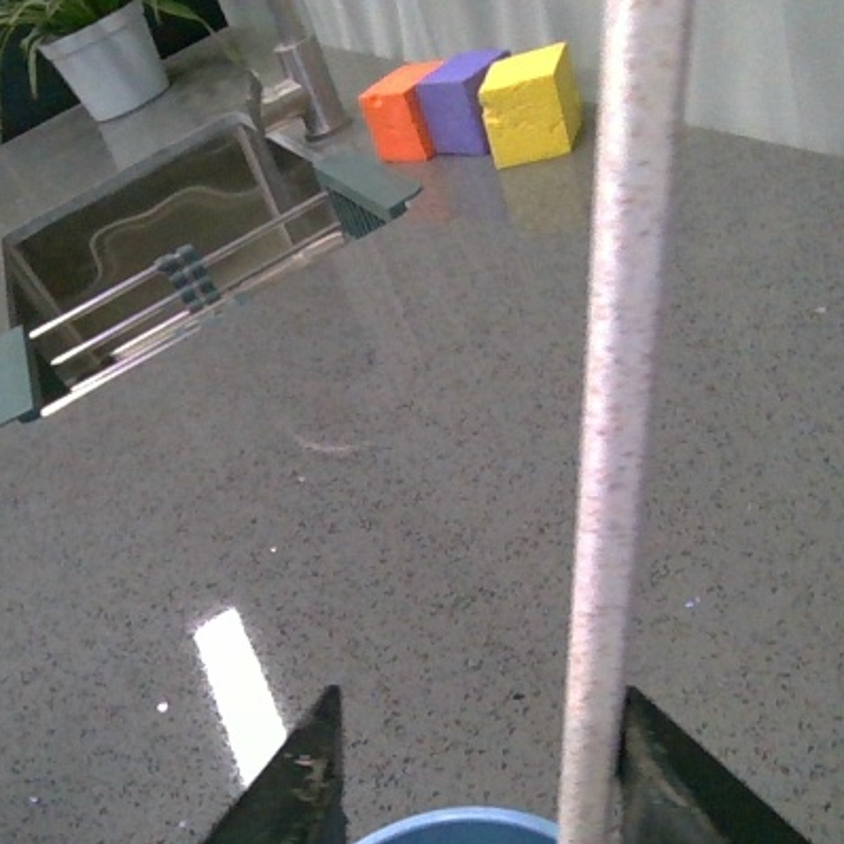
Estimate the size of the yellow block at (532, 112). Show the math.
Real size ≈ 7.6 cm
Edge pixels: (518, 55), (544, 158)
Apparent size = √((544 - 518)² + (158 - 55)²) = 106 px
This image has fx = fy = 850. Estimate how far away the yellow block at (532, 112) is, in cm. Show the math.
Depth = focal length × real size / apparent size = 850 × 7.6 / 106 = 60.9 cm
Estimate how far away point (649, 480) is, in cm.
34.8
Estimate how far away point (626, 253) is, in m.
0.071
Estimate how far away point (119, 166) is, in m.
1.096
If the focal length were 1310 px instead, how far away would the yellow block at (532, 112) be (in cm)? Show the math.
Depth = focal length × real size / apparent size = 1310 × 7.6 / 106 = 93.9 cm
